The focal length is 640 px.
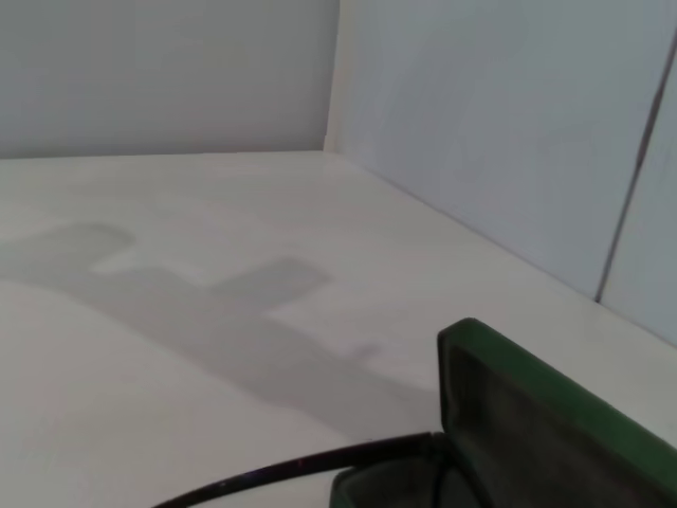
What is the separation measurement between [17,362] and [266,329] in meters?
0.13

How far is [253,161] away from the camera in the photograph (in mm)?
669

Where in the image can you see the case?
[551, 417]

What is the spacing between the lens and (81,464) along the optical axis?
27.1cm

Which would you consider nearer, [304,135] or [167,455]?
[167,455]

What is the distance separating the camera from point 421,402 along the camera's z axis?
33.3 cm

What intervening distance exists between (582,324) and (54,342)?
0.32m

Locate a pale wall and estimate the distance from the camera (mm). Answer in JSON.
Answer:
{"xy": [509, 128], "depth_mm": 511}

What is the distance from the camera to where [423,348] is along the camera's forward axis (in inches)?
14.95

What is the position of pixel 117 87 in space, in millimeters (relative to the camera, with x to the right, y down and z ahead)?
(-216, -160, 613)

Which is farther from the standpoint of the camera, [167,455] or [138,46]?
[138,46]

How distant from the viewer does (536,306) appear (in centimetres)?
44.5

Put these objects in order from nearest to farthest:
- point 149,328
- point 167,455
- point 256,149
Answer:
point 167,455 < point 149,328 < point 256,149

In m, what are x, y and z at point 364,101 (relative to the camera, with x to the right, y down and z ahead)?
(0.020, -0.164, 0.679)

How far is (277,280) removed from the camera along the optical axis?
1.441 feet

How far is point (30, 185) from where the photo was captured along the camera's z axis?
0.54 meters

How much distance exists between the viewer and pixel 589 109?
44.6 centimetres

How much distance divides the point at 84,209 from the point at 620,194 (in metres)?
0.40

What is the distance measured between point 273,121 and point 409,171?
6.89 inches
